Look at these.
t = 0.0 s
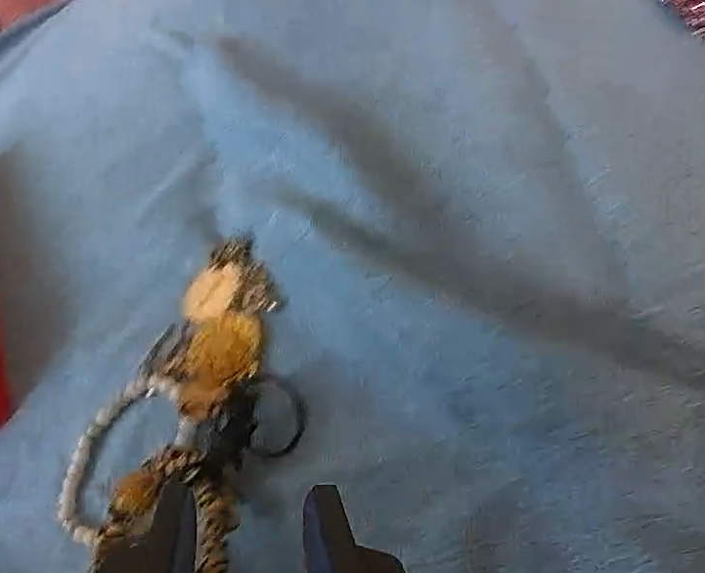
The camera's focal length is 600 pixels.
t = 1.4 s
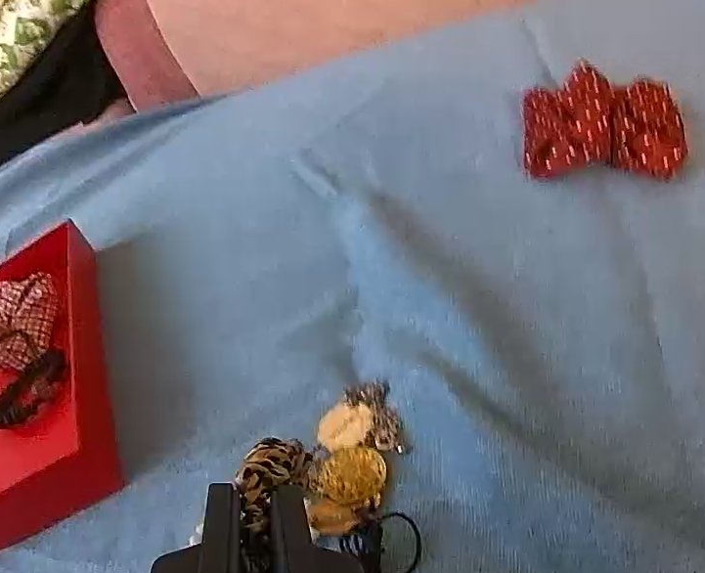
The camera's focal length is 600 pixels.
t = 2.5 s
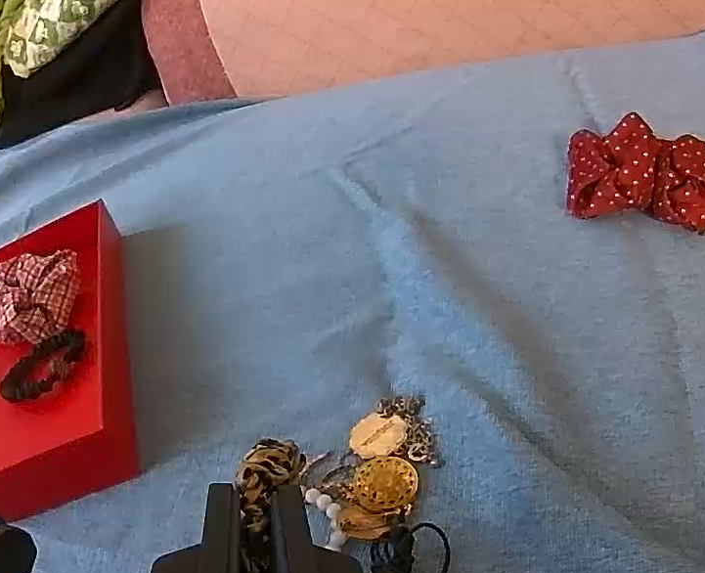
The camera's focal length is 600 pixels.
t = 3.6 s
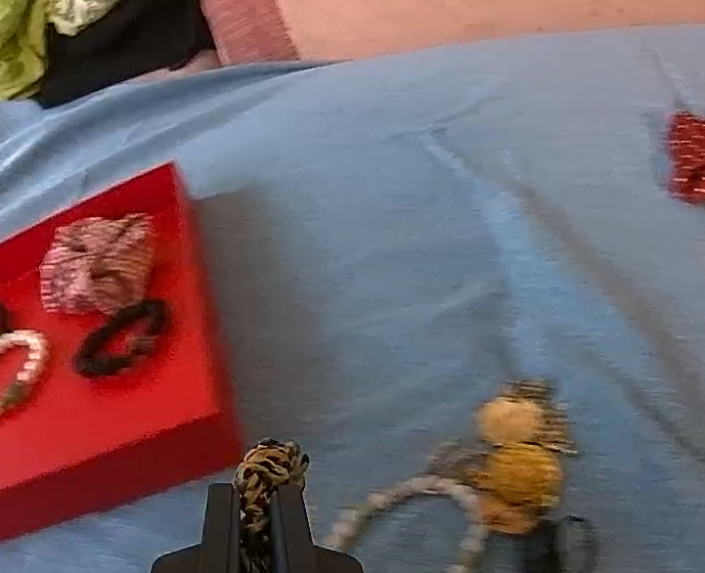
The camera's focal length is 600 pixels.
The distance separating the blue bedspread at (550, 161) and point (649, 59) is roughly 18 cm.
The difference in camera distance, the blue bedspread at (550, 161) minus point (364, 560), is 14 cm.
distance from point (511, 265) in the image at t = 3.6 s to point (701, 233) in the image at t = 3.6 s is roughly 11 cm
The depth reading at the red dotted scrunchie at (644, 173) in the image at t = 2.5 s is 28 cm.
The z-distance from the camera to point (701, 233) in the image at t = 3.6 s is 27 cm.
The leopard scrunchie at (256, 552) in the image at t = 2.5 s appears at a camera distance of 11 cm.
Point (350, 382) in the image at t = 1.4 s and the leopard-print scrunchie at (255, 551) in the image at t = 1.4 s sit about 15 cm from each other.
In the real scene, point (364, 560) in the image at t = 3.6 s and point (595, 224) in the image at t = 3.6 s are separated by 20 cm, point to point.
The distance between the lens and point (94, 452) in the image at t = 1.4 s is 25 cm.
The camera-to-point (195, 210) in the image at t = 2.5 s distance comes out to 43 cm.
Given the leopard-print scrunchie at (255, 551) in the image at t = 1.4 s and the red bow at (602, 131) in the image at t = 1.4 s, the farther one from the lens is the red bow.
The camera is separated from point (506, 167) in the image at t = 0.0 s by 18 cm.
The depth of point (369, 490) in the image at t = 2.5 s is 22 cm.
